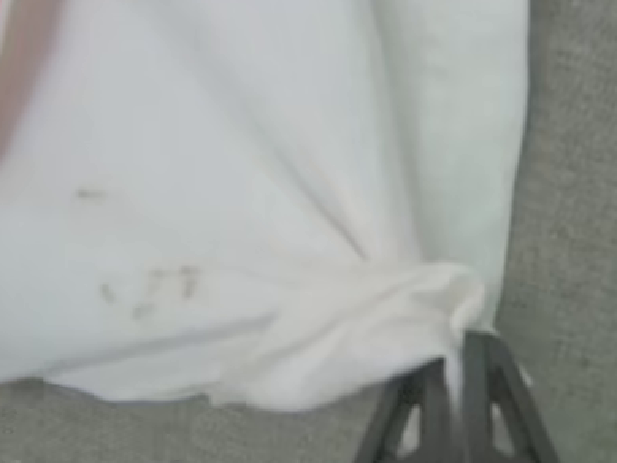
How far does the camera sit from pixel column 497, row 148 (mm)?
approximately 129 millimeters
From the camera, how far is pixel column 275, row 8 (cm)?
approximately 13 centimeters
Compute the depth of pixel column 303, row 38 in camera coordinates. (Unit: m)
approximately 0.13 meters
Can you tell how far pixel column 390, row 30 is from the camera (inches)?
approximately 5 inches
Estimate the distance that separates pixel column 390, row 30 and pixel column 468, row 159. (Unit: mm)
approximately 25 millimeters
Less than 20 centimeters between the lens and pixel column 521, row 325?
yes
